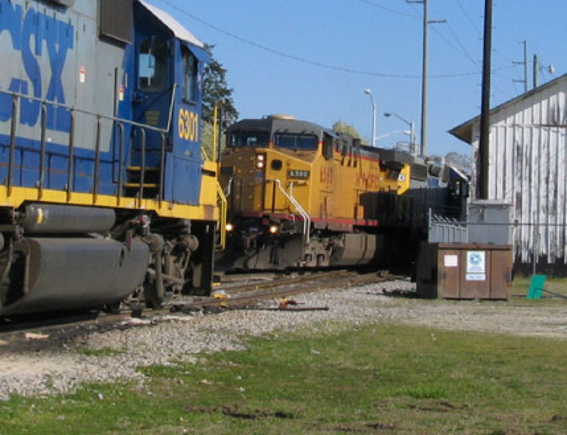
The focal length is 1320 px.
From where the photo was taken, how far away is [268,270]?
1326 inches

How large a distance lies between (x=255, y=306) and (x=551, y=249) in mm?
13805

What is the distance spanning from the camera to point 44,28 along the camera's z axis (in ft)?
50.2

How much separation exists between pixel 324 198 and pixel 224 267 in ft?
10.2

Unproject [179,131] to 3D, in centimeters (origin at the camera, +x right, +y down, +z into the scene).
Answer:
(-148, -122, 1866)

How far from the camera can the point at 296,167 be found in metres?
30.6

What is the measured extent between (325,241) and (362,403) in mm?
22568

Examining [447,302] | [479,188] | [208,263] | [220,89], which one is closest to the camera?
[208,263]

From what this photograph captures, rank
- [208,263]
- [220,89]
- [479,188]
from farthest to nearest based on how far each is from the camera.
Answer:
[220,89] > [479,188] > [208,263]

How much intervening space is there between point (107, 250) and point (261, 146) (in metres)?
16.0

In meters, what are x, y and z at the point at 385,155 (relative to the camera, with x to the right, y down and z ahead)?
(3.08, -1.89, 40.20)

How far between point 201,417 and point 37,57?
661 cm

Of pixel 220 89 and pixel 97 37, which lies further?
pixel 220 89

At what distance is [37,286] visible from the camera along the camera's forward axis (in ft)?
46.1

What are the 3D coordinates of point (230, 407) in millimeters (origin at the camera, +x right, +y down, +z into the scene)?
(-410, 1453, 10281)

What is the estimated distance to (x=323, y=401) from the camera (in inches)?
428

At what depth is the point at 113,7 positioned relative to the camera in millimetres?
17228

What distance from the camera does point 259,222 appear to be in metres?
30.0

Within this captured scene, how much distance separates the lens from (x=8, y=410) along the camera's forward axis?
32.2ft

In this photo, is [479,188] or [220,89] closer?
[479,188]

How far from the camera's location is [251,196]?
99.2 feet

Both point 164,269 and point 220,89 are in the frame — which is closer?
point 164,269

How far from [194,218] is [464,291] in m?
7.51
